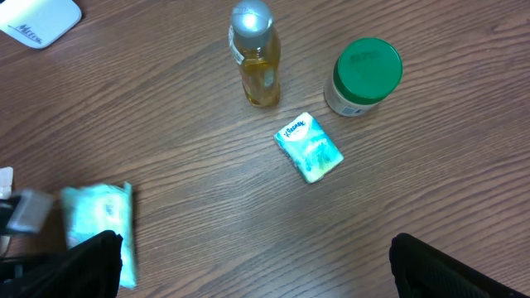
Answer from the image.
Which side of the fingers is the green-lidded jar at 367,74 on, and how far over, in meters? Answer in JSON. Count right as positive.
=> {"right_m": 0.104}
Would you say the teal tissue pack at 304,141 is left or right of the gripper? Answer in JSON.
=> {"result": "right"}
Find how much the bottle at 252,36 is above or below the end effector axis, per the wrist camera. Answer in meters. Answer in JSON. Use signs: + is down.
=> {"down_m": -0.064}
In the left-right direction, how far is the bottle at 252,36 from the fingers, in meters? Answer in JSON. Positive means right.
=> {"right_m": -0.008}
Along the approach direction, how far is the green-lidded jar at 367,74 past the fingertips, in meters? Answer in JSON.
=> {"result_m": 0.206}
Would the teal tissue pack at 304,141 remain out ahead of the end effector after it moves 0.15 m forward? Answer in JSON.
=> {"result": true}
